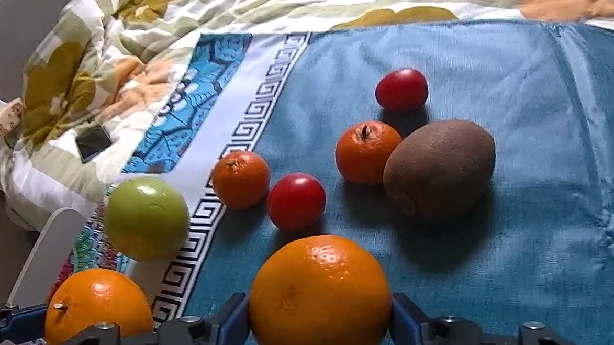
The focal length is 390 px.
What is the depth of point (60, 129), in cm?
80.7
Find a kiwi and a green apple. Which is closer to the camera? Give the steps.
Kiwi: at (440, 170), depth ≈ 17.8 cm
Green apple: at (146, 215), depth ≈ 21.1 cm
Comparison: 17.8 < 21.1
Closer to the camera: kiwi
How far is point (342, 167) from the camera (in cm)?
21.8
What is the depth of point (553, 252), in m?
0.17
